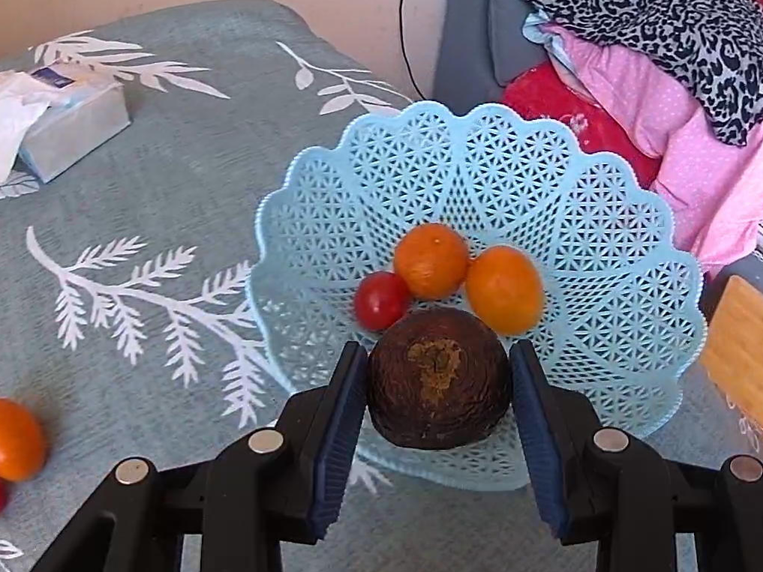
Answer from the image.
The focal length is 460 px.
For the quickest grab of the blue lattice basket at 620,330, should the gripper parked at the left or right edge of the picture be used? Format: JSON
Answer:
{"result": "right"}
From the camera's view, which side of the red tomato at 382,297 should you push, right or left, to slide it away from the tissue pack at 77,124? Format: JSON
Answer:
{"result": "left"}
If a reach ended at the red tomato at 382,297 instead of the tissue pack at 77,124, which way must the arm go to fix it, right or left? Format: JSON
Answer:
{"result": "left"}
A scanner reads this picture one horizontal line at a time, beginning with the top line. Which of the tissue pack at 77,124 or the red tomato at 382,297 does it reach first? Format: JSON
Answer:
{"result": "the tissue pack"}
